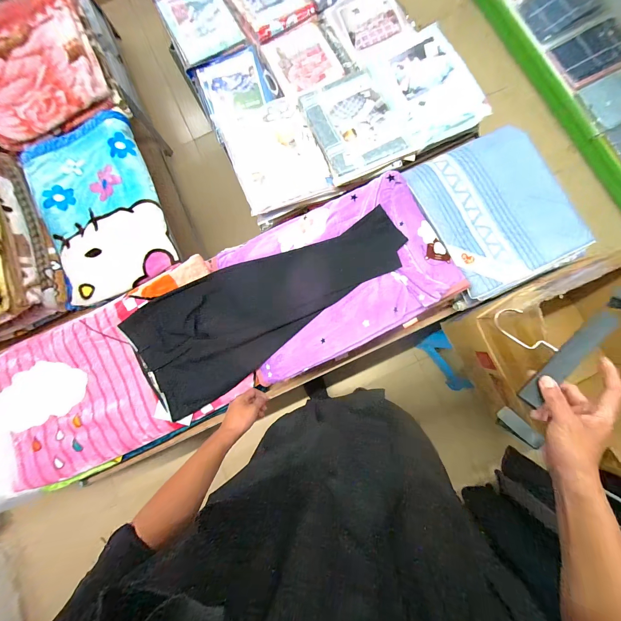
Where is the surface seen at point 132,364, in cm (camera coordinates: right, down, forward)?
(-64.1, 19.6, 97.7)

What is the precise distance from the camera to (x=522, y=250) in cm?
89.5

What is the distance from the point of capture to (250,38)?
3.916 feet

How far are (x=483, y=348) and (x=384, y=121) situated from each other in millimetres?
871

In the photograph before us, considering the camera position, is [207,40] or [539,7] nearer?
[207,40]

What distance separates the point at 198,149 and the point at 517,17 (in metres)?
2.050

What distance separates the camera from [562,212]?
0.893m

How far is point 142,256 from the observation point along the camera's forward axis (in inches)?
42.73

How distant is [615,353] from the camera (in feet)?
3.091

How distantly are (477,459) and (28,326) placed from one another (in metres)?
2.146

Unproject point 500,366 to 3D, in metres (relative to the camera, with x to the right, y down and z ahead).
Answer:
(0.556, 0.163, 0.791)

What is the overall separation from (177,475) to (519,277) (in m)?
1.086

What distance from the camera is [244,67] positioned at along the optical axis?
1165 millimetres

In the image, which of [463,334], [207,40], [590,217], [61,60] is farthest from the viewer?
[590,217]

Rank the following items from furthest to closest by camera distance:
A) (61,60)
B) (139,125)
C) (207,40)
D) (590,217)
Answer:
(590,217) > (139,125) > (207,40) > (61,60)

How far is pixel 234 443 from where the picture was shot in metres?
0.569

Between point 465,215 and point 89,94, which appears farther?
point 89,94

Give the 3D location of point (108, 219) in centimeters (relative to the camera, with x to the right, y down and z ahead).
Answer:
(-79.7, -35.9, 107.0)

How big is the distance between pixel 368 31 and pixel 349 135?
1.871 ft

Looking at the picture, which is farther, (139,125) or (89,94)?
(139,125)

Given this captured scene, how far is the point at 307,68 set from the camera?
1.148m

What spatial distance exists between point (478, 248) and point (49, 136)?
68.50 inches

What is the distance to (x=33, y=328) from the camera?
3.584ft
